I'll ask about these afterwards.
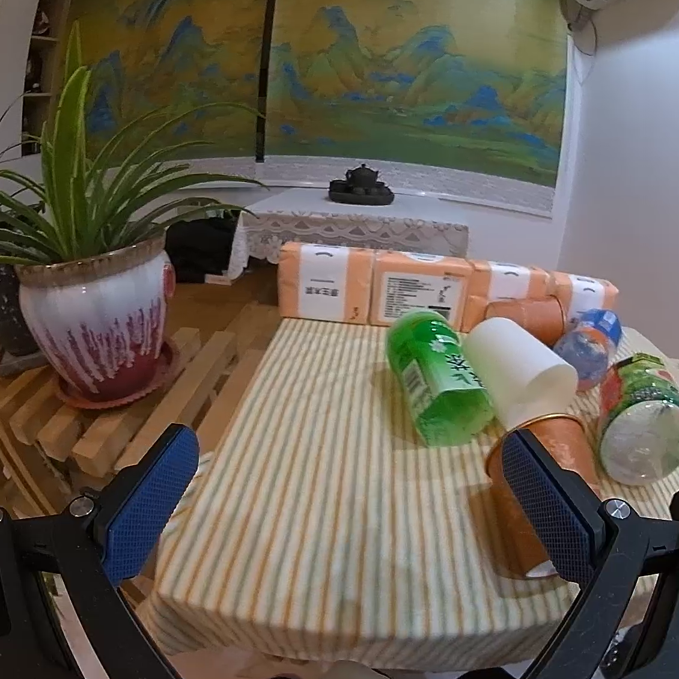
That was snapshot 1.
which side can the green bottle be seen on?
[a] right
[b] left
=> a
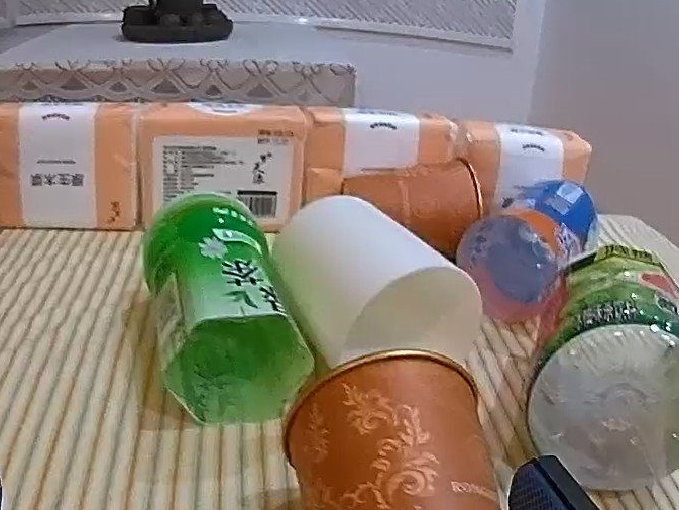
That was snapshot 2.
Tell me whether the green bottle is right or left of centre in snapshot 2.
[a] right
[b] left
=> b
